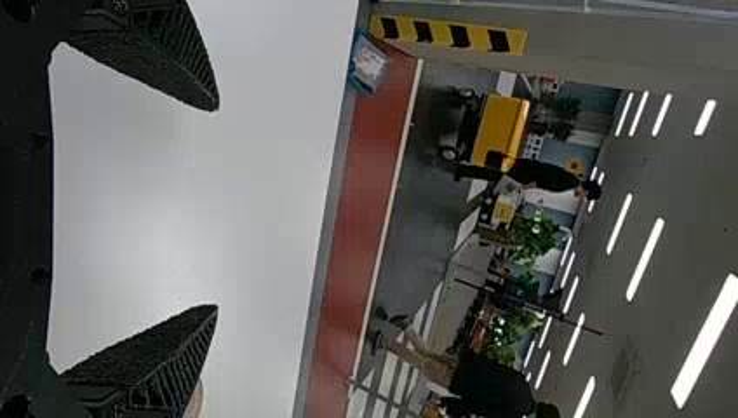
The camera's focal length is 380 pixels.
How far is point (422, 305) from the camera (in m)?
5.313
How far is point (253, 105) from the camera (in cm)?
32.5
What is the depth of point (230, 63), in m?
0.291
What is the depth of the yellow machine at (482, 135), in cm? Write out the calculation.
Actual size ≈ 70.1 cm
Opposite edges: (476, 163), (492, 94)
Size in pixels = sqrt((492 - 476)^2 + (163 - 94)^2) = 71 px
Depth = focal length * actual size / size in pixels = 380 * 70.1 / 71 = 375.2 cm
